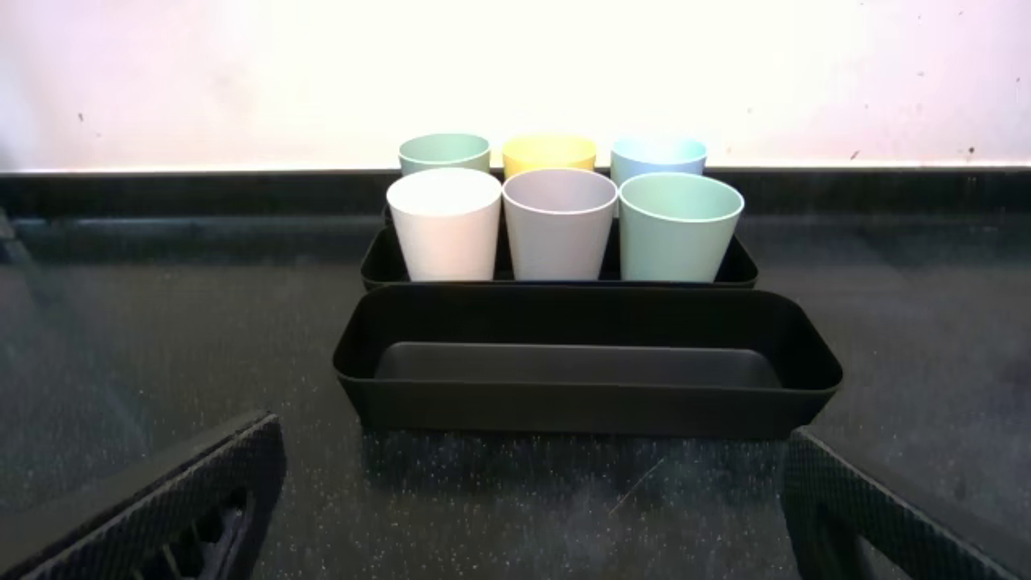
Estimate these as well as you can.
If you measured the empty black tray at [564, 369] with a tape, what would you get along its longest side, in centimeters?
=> 27.1 cm
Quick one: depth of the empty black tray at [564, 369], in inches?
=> 13.0 in
